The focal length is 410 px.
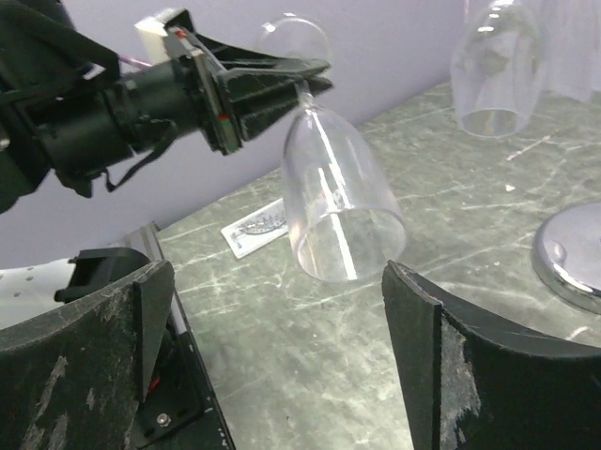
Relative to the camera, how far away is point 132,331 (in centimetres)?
11.3

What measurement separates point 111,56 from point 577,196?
507mm

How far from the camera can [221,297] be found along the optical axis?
1.691 feet

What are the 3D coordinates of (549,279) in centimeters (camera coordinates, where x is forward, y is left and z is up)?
(39.8, -24.2, -5.3)

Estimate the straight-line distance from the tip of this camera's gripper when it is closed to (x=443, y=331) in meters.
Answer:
0.07

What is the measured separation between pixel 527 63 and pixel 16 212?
0.67m

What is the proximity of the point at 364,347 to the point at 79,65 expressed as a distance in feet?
1.11

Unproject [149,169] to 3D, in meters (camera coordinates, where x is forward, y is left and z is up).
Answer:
(0.653, 0.244, 0.090)

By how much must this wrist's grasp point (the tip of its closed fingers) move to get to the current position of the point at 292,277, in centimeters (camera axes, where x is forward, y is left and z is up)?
(35.9, 0.2, -4.8)

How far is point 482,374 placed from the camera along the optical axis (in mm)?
73

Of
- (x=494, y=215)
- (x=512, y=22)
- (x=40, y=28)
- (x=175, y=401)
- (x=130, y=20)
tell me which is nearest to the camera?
(x=40, y=28)

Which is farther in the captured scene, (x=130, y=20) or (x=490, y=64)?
(x=130, y=20)

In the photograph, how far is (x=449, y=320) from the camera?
8.9cm

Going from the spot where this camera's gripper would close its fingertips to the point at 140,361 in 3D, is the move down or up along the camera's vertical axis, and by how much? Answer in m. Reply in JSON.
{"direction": "down", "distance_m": 0.022}

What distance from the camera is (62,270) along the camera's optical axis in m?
0.37

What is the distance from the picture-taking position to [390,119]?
2.479ft

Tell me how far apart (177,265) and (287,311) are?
0.21 m

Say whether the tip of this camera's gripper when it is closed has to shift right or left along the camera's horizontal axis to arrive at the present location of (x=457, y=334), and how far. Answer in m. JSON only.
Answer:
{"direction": "right", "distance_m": 0.040}

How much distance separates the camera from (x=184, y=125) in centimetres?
29.4

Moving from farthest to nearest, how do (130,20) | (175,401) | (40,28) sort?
(130,20) > (175,401) > (40,28)

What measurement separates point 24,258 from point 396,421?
0.60 m

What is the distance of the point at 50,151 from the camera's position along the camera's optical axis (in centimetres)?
27.6

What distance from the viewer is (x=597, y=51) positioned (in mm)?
615

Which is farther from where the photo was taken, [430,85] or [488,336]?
[430,85]

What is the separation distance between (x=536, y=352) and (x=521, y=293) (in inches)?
15.22

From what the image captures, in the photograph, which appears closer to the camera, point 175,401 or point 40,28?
point 40,28

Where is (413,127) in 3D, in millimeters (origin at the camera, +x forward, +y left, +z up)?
(708, -196, 170)
